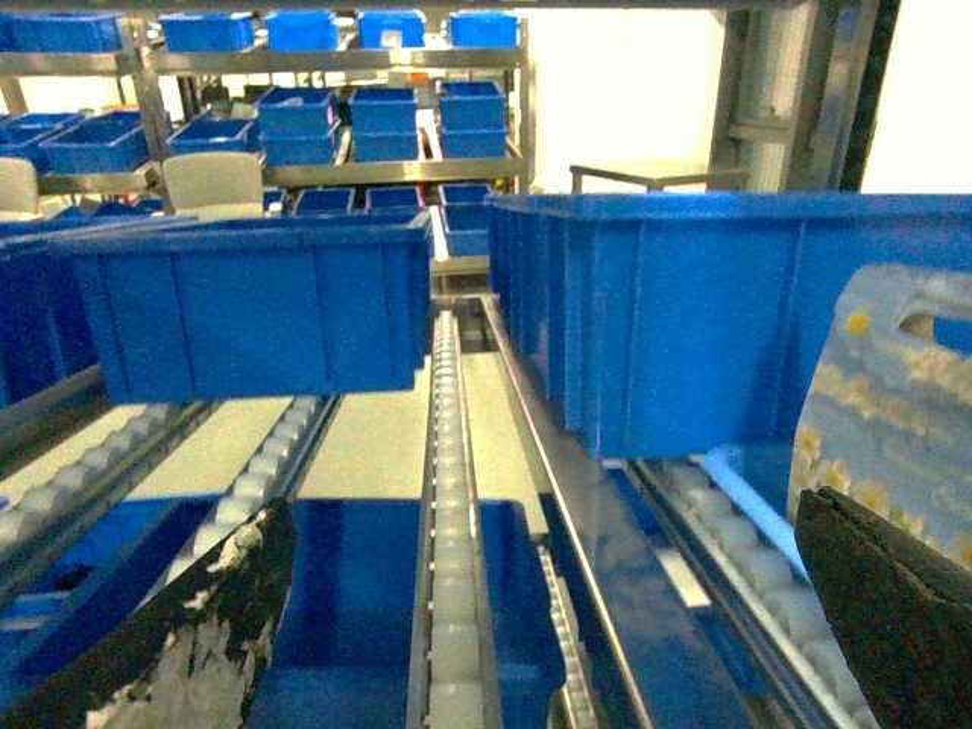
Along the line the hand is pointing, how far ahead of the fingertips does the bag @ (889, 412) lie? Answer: Roughly 5.8 inches
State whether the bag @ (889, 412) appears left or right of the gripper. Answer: Right
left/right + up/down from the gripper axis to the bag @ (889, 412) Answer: Right 6.4 inches and down 3.2 inches
